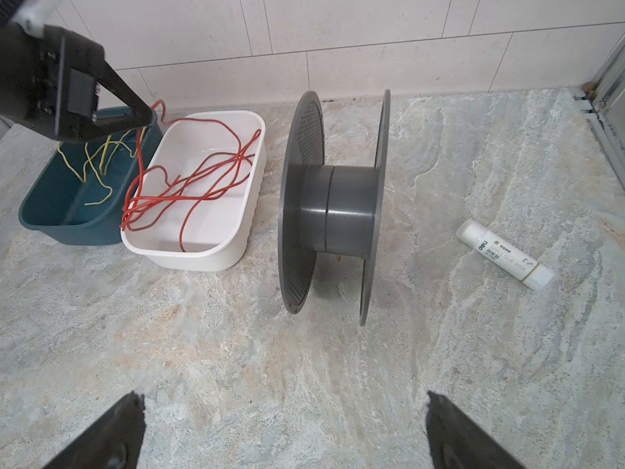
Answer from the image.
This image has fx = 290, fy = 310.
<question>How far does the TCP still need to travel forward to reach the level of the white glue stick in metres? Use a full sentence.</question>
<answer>Ignoring sideways offset, the white glue stick is ahead of the fingertips along the approach axis by 0.221 m.</answer>
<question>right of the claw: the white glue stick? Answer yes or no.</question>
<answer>Yes</answer>
